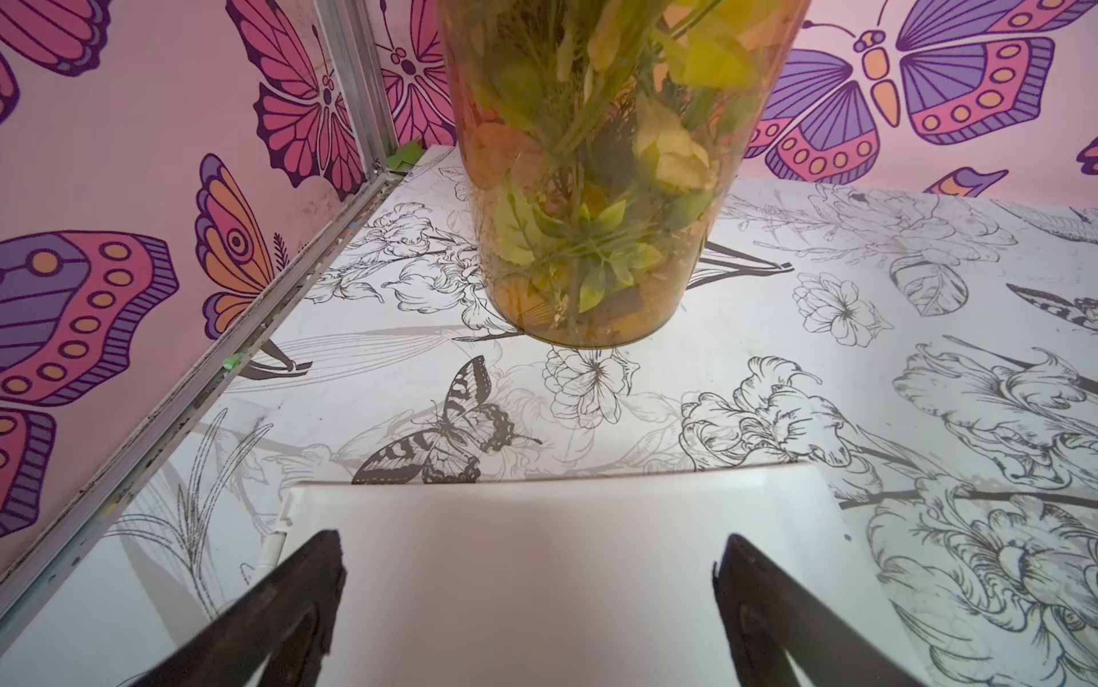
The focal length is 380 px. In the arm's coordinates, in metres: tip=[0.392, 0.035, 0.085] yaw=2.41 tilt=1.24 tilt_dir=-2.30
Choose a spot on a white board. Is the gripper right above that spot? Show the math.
White board: pixel (512, 583)
Where the gripper would land: (532, 620)
Error right in the image ~ -0.008 m
Error up in the image ~ 0.012 m
Image right, in the arm's axes = (cos(yaw), sin(yaw)) = (cos(2.41), sin(2.41)) = (-0.744, 0.668)
Image up, in the arm's axes = (-sin(yaw), cos(yaw)) = (-0.668, -0.744)
Move = error right * image right + error up * image up = -0.008 * (-0.744, 0.668) + 0.012 * (-0.668, -0.744) = (-0.002, -0.014) m
Target = tip + move = (0.392, 0.035) + (-0.002, -0.014) = (0.390, 0.021) m
Distance to move = sqrt((-0.002)**2 + (-0.014)**2) = 0.014 m
Lined up (within 0.02 m)? 0.014 < 0.02, so yes
